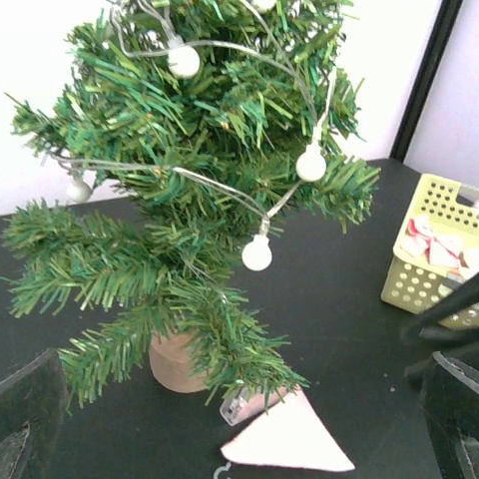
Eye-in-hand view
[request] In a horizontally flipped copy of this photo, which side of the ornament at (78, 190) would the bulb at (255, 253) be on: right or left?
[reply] Left.
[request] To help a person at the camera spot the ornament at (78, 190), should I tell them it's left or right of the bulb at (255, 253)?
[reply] Left.
